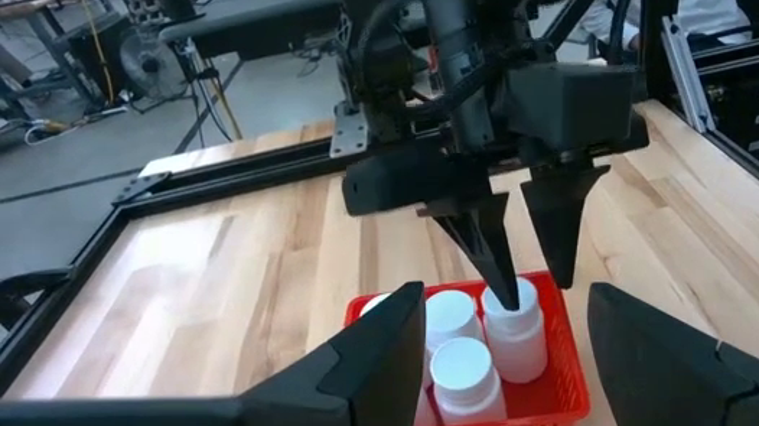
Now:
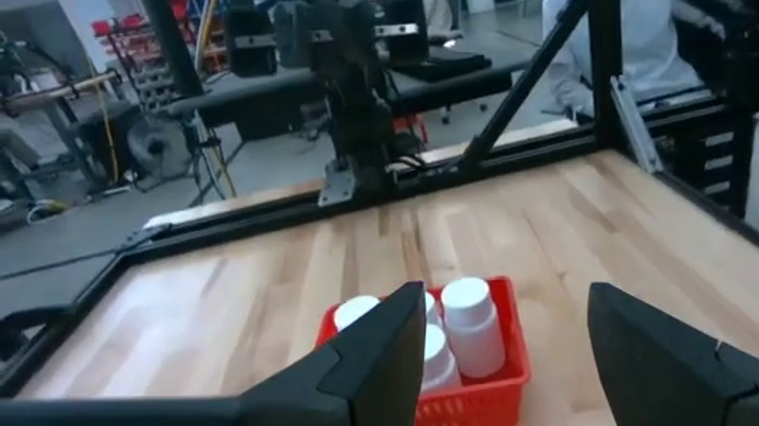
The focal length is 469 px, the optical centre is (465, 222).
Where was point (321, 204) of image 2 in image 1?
[333, 156]
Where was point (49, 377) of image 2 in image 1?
[56, 347]
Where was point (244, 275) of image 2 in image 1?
[254, 236]
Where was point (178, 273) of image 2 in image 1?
[182, 230]
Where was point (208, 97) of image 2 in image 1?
[202, 23]
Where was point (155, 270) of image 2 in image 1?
[156, 226]
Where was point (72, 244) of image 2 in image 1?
[73, 167]
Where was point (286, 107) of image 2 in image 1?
[287, 30]
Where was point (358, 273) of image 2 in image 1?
[377, 240]
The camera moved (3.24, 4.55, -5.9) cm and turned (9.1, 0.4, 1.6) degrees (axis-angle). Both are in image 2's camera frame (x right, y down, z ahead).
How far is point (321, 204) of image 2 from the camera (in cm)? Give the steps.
In image 1: (333, 156)
Lens distortion: small
With the camera's turn undone = (333, 156) rotated by (-9.1, -0.4, -1.6) degrees = (330, 235)
Shift in y = 235 - 204 = 31 px
Pixels from centre = 235 - 222 = 13 px
Depth = (focal length * move down - pixels from centre * move ahead) / shift = (469 * 4.55 - 13 * (-5.9)) / 31 = (2133.95 - (-76.7)) / 31 = 2210.65 / 31 = 71.3 cm
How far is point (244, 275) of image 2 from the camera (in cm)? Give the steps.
In image 1: (254, 236)
Lens distortion: small
With the camera's turn undone = (254, 236) rotated by (-9.1, -0.4, -1.6) degrees = (248, 318)
Shift in y = 318 - 275 = 43 px
Pixels from centre = 318 - 222 = 96 px
Depth = (focal length * move down - pixels from centre * move ahead) / shift = (469 * 4.55 - 96 * (-5.9)) / 43 = (2133.95 - (-566.4)) / 43 = 2700.35 / 43 = 62.8 cm
